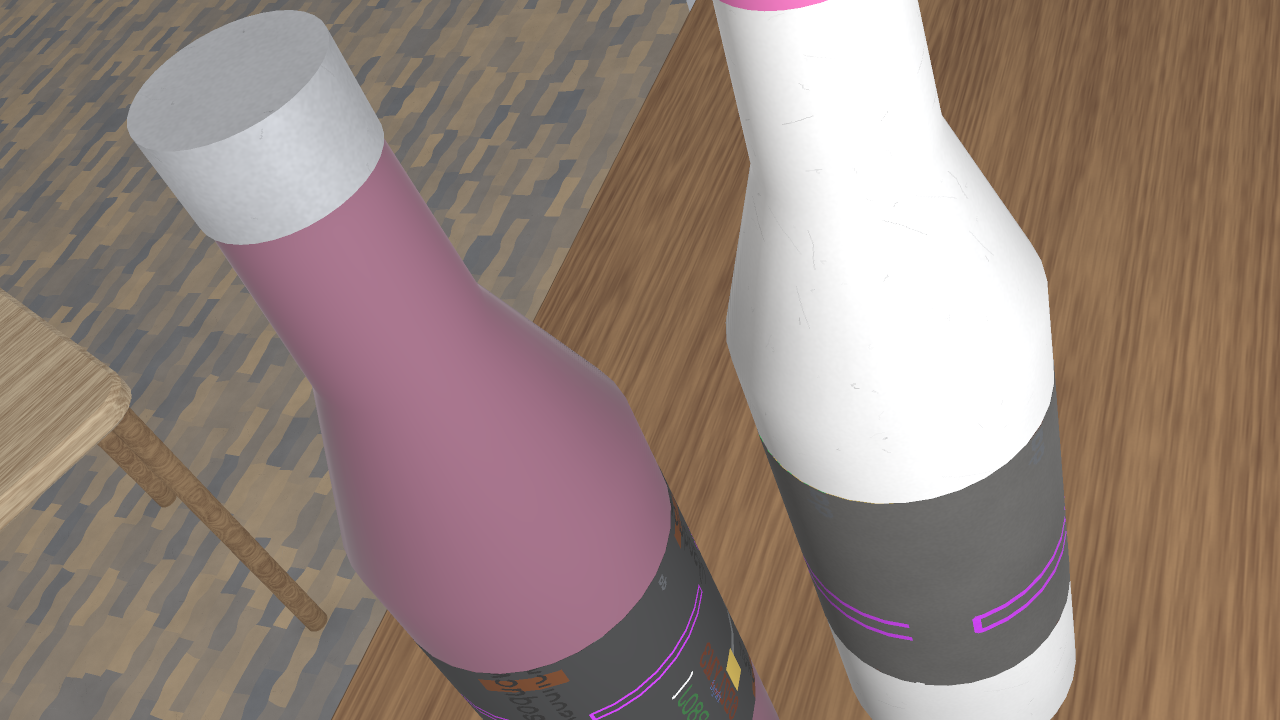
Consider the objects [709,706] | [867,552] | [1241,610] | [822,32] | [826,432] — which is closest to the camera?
[822,32]

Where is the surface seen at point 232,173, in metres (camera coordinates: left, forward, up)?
(0.053, 0.161, 0.024)

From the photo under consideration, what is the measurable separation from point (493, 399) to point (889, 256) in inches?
2.67

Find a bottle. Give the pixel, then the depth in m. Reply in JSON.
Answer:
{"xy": [443, 404], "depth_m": 0.196}

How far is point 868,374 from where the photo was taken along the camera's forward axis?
209 millimetres

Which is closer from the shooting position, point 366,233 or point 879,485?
point 366,233

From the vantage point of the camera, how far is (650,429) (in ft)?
1.353

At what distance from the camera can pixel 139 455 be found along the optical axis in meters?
1.284

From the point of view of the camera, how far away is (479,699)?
246 mm

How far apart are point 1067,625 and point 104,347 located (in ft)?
6.713

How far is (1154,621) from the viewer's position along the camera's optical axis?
0.320 meters

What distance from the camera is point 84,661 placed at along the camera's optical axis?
1634mm

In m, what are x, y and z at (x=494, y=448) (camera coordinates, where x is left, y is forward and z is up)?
(0.024, 0.202, -0.014)

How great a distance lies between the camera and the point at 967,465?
0.224 meters

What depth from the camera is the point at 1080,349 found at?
1.255 ft

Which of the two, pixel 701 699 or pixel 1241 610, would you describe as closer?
pixel 701 699

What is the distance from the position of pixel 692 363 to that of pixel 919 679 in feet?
0.546

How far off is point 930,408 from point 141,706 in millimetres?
1567
